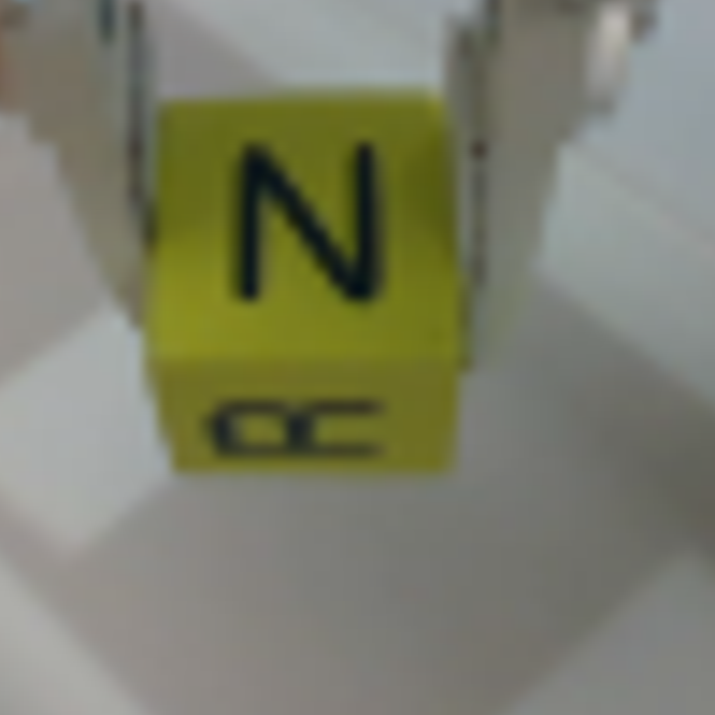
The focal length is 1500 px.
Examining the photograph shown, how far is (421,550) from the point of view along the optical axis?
351 millimetres

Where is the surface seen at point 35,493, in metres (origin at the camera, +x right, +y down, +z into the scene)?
(-0.075, 0.031, 0.352)

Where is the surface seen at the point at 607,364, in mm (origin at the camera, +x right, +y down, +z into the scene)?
(65, 2, 394)

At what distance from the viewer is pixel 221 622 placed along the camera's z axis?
1.096ft

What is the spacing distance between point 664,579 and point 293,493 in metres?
0.09

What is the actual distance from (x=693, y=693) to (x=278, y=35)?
24.5 cm

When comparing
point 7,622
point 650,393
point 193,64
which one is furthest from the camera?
point 193,64

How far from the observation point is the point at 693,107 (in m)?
0.42

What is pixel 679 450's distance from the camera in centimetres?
37.7

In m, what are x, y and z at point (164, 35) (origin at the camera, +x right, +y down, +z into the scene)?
(-0.061, -0.101, 0.468)

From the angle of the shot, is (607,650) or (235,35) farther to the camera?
(235,35)

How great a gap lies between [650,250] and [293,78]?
122 millimetres

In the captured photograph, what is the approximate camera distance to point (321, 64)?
1.528 feet

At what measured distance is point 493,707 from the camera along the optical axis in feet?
1.07

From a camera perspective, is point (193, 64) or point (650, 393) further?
point (193, 64)

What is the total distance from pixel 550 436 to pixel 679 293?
0.218ft

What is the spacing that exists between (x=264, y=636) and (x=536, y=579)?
6.4 centimetres

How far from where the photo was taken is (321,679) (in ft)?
1.07

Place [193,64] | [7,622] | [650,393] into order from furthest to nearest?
[193,64] → [650,393] → [7,622]

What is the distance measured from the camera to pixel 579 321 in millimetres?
403

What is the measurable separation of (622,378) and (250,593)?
0.12 meters

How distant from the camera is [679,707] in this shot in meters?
0.33

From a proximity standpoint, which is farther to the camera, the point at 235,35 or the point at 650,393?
the point at 235,35
